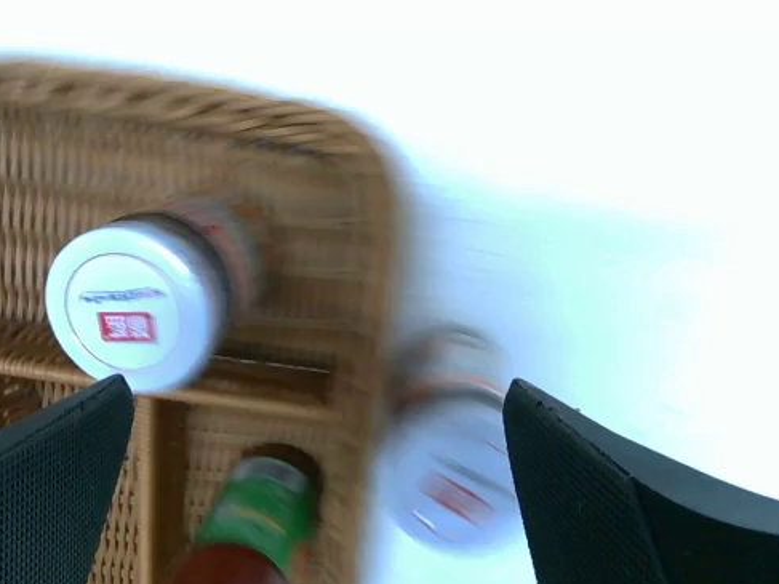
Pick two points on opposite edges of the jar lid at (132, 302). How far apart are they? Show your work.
Physical size ≈ 6.2 cm
Opposite edges: (48, 274), (221, 332)
Size in pixels = √((221 − 48)² + (332 − 274)²) = 182 px
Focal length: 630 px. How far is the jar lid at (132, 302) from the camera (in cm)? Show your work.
Depth = focal length × physical size / size in pixels = 630 × 6.2 / 182 = 21.5 cm
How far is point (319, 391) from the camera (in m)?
0.291
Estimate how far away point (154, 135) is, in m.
0.289
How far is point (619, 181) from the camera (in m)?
0.284
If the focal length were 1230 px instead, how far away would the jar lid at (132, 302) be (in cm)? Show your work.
Depth = focal length × physical size / size in pixels = 1230 × 6.2 / 182 = 41.9 cm
